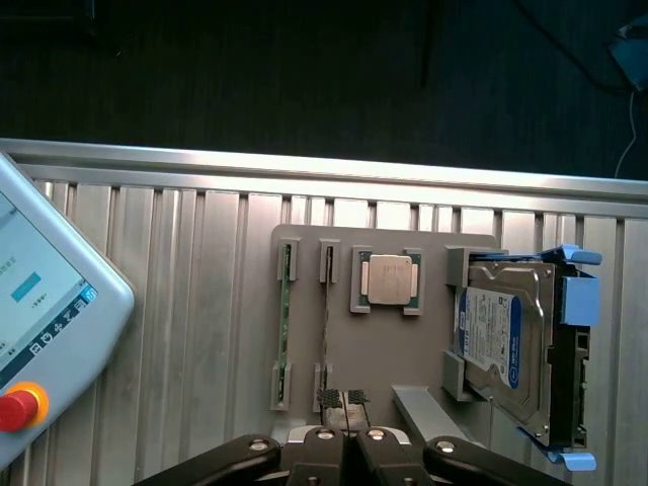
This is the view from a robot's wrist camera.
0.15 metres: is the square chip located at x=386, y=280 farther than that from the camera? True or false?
True

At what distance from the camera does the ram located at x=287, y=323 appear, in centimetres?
Close to 35.4 centimetres.

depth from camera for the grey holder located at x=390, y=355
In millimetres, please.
It's 361 millimetres away.

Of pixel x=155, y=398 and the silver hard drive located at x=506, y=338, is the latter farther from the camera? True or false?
False

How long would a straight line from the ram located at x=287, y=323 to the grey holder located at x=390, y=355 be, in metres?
Approximately 0.098 metres.

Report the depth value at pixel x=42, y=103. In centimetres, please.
119.5 centimetres or so.

